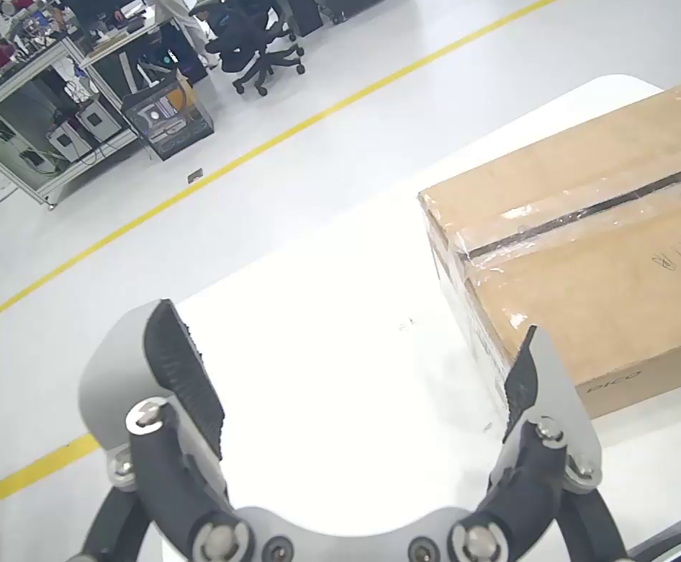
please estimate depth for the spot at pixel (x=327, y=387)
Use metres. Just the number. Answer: 0.46
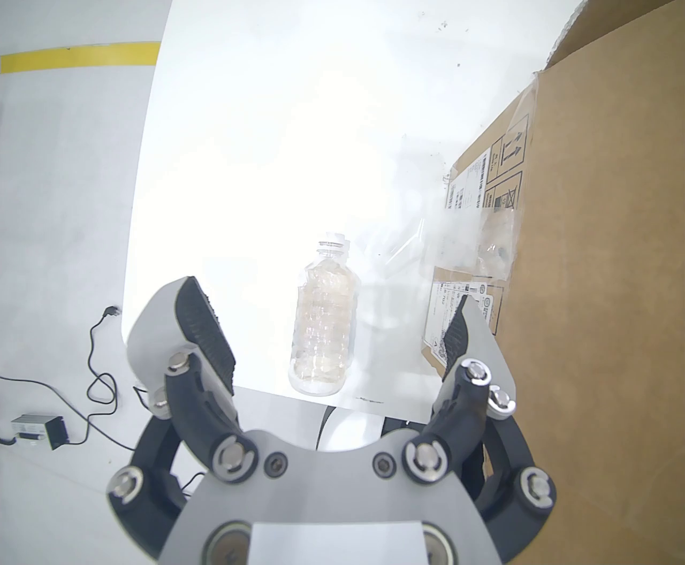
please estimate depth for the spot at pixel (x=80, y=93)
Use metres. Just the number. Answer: 0.93
